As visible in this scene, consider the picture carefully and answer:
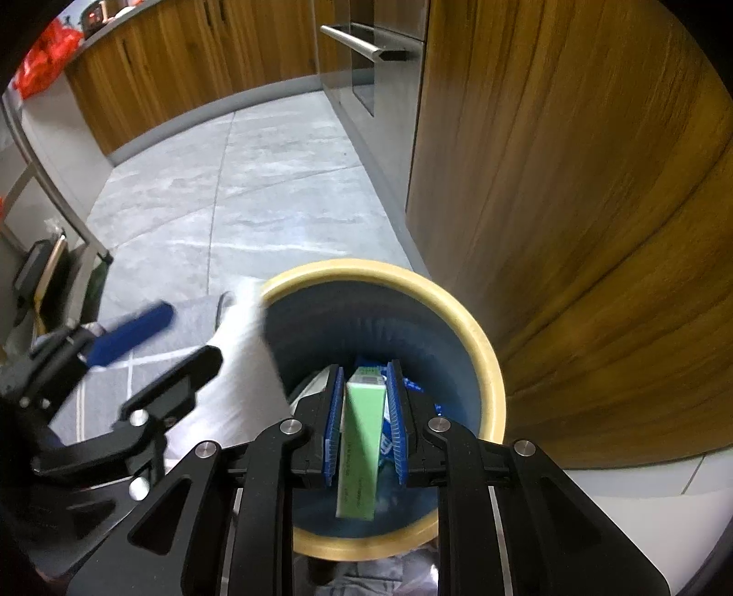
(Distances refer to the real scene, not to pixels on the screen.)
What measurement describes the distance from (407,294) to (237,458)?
20.9 cm

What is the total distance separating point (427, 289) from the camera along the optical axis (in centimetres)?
24.6

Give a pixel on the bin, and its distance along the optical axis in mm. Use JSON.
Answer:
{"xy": [490, 366], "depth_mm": 212}

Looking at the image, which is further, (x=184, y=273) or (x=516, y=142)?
(x=184, y=273)

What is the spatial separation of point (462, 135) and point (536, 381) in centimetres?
25.5

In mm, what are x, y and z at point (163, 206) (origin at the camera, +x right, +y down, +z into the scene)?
(-669, -315, 710)

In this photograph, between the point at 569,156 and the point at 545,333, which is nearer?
the point at 569,156

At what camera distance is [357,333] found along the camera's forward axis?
0.345 meters

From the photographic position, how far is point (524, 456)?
0.203ft

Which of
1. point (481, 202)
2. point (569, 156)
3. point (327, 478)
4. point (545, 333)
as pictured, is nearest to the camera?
point (327, 478)

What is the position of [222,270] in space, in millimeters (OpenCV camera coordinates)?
(-331, -74, 582)

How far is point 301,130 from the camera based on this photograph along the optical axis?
87.1 cm

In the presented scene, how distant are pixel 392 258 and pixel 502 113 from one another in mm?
423

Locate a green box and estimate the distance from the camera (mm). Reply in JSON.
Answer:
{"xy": [361, 435], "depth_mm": 108}

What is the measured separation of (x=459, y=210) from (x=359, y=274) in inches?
5.74

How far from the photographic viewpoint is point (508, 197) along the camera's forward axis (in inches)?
8.28

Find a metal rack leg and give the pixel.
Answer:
[57,195]

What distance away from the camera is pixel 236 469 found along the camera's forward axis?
6.5 cm

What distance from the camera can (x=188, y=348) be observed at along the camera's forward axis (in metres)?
0.253

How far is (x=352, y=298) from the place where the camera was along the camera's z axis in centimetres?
28.6
